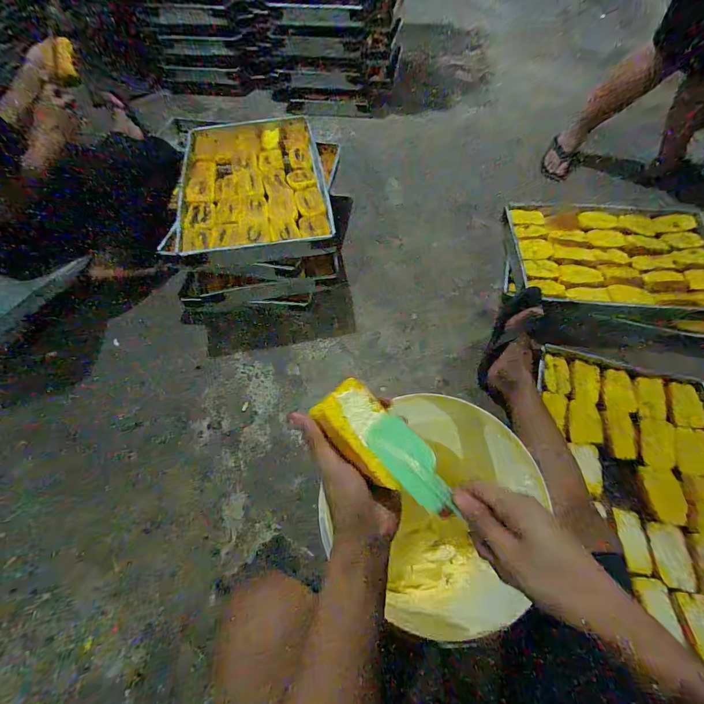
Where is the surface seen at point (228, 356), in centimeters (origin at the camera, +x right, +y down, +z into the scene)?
(-34.5, 1.2, 96.3)

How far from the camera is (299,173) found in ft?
3.565

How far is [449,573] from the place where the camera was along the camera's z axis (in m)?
0.665

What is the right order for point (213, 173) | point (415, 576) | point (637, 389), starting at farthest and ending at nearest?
point (213, 173), point (637, 389), point (415, 576)

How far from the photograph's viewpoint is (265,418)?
3.117 feet

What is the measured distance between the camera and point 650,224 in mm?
1183

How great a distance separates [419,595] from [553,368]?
26.09 inches

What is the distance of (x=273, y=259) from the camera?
97.2 cm

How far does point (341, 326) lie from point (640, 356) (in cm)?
82.8

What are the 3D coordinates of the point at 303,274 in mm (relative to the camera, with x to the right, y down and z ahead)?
(-141, -225, 1006)

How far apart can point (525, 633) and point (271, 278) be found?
915 millimetres

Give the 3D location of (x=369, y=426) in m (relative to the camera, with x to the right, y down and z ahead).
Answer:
(0.017, 0.072, 0.334)

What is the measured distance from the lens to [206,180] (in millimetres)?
1070

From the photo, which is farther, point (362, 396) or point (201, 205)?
point (201, 205)

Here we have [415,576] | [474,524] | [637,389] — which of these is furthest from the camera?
[637,389]

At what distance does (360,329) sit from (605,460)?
28.81 inches

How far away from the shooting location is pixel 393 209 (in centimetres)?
132.7

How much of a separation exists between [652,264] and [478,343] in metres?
0.608

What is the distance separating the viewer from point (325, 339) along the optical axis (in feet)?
3.493

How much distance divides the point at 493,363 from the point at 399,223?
69.2cm

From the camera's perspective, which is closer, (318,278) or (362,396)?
(362,396)

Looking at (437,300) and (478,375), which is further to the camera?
(437,300)

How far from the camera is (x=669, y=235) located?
1149mm
